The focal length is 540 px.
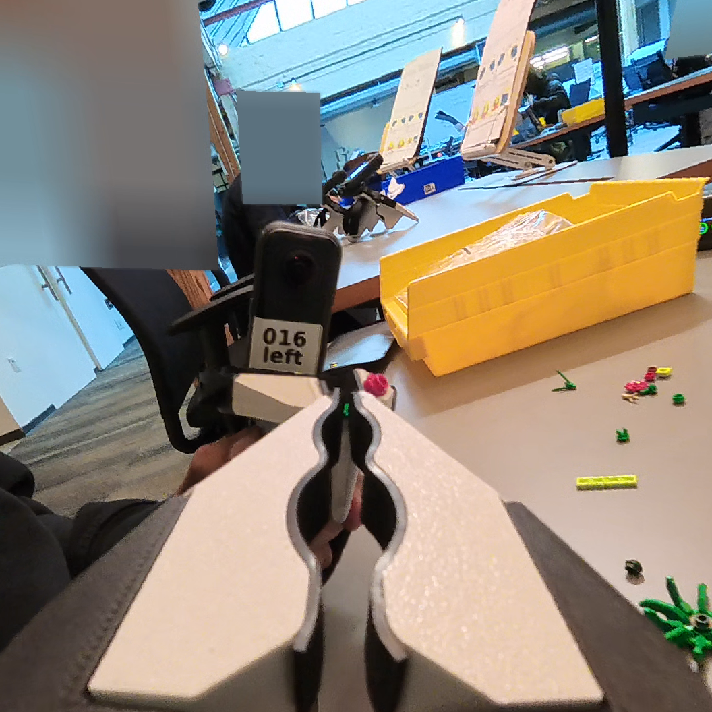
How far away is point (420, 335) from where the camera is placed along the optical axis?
1.756 feet

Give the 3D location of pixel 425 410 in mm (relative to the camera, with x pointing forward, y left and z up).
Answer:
(492, -64, -53)

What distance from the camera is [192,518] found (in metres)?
0.086

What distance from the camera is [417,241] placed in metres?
1.087

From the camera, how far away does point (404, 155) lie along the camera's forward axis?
100.97 inches

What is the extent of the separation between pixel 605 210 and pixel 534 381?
329 millimetres

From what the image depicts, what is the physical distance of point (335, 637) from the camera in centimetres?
26.2

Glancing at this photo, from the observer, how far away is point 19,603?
0.765 ft

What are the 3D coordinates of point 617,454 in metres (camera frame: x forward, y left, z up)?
(0.339, -0.166, -0.065)

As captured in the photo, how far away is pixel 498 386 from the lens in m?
0.491

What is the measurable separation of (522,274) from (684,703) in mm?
493

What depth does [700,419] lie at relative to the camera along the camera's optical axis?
0.347 meters

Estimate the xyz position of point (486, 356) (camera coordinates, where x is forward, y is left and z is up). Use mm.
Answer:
(553, -131, -6)

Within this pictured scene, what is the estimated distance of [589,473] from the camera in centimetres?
33.0
